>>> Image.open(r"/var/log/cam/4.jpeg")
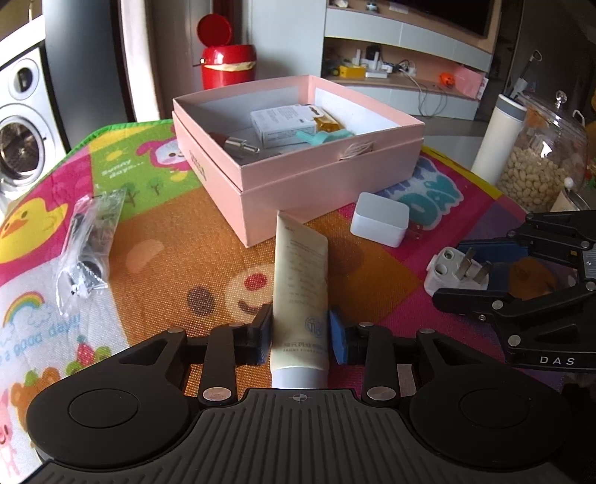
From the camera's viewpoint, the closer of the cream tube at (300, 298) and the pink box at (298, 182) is the cream tube.
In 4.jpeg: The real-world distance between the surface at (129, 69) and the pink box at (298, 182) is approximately 110.6 cm.
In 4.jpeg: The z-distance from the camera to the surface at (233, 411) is 5.4 cm.
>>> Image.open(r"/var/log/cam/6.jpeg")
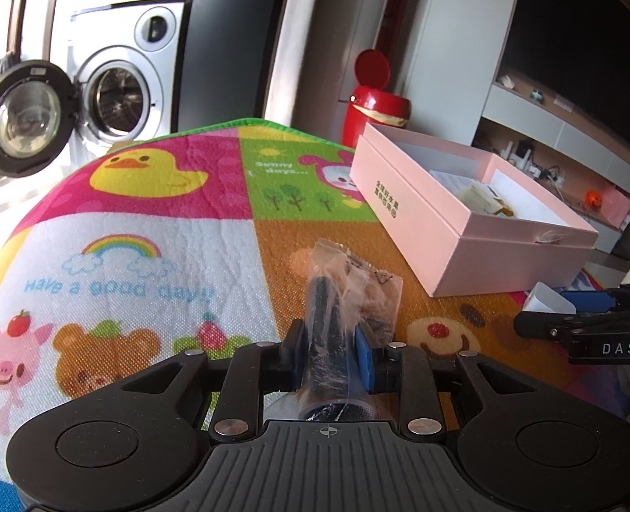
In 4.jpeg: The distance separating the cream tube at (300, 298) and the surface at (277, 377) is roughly 4.3 cm.
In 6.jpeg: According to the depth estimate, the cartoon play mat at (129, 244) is 19.4 cm from the camera.
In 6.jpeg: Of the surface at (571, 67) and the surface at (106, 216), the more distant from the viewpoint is the surface at (571, 67).
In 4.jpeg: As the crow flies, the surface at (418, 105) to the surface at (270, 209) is 225.6 cm.
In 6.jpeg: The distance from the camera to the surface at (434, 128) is 154.6 cm.
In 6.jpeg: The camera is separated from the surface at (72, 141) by 114.4 cm.
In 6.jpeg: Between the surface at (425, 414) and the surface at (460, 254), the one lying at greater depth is the surface at (460, 254).
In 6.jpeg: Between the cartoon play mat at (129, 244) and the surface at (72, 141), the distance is 147.5 cm.
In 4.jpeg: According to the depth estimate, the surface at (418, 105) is 189.4 cm from the camera.
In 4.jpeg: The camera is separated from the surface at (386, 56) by 179.9 cm.
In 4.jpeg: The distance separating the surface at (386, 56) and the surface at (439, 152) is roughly 205.4 cm.
